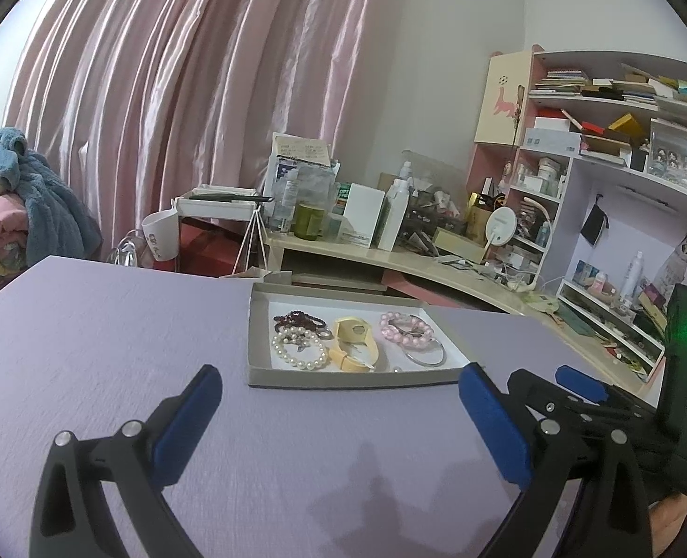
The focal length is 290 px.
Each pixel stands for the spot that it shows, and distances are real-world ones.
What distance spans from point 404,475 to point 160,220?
648 mm

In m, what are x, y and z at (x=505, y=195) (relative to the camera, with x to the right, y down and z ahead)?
(0.702, -0.369, 1.073)

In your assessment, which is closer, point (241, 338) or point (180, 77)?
point (241, 338)

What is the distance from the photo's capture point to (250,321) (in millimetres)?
351

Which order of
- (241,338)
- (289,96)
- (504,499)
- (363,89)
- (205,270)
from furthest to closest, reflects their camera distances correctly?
(363,89)
(289,96)
(205,270)
(241,338)
(504,499)

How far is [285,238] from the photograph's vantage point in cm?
76.8

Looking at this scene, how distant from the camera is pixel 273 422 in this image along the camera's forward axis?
0.22 m

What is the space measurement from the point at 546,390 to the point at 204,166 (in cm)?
111.7

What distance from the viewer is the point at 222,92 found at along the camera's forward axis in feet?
2.60

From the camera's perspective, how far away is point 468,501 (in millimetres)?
172

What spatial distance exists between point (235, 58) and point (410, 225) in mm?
925

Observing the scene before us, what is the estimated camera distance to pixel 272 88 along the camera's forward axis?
2.961 feet

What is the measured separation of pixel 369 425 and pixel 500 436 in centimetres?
19.6

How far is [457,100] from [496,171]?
0.41 metres

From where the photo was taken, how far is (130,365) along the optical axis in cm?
22.3

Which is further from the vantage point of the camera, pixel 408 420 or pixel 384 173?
pixel 384 173

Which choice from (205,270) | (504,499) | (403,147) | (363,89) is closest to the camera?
(504,499)

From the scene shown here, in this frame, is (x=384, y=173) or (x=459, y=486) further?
(x=384, y=173)

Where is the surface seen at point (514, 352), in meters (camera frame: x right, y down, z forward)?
(0.314, 0.131, 0.448)

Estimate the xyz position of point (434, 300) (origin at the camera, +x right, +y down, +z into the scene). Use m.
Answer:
(0.275, 0.063, 0.843)

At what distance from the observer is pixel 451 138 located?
117.8cm

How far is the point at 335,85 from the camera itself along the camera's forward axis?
91.4cm

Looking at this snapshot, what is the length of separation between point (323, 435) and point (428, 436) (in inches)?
4.11
